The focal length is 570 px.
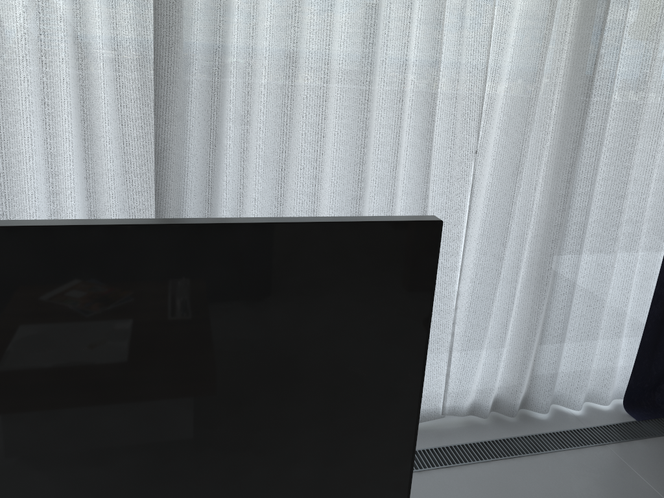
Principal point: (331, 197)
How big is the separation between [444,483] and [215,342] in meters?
1.80

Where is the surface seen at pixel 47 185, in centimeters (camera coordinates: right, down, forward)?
(-86, -4, 173)

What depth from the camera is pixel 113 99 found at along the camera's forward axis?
5.67 ft

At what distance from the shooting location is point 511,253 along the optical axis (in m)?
2.24

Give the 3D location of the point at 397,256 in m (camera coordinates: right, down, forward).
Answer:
(0.06, 0.06, 0.57)

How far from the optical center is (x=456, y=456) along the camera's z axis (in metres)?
2.19

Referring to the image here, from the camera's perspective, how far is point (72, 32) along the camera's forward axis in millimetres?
1629

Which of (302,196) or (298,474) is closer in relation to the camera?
(298,474)

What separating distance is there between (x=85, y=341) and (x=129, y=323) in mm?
40

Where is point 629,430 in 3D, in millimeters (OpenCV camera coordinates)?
(1241, 973, 2392)

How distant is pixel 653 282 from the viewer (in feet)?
7.93

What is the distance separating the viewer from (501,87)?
2.05 m

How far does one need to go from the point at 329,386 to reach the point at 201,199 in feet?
4.29

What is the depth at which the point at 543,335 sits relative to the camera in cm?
239

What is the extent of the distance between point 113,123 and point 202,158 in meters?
0.29

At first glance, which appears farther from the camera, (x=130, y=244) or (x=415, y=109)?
(x=415, y=109)

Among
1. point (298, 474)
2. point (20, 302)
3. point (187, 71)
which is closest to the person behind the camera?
point (20, 302)

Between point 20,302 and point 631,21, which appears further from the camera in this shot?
point 631,21

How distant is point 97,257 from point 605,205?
222 centimetres

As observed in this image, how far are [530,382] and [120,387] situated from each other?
2.27 metres

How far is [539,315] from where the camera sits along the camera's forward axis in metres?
2.30

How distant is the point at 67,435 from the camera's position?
525 millimetres

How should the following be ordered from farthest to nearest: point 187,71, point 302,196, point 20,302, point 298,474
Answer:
point 302,196
point 187,71
point 298,474
point 20,302
